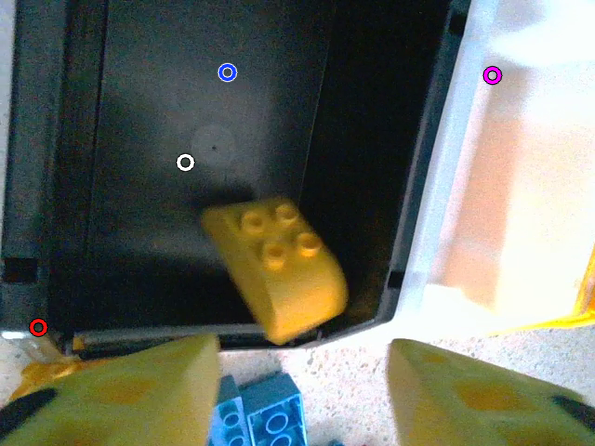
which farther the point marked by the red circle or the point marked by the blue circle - the point marked by the blue circle
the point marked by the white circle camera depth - 16.8 centimetres
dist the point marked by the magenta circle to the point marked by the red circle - 25.7 centimetres
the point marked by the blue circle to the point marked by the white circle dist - 4.6 centimetres
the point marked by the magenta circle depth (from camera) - 22.2 centimetres
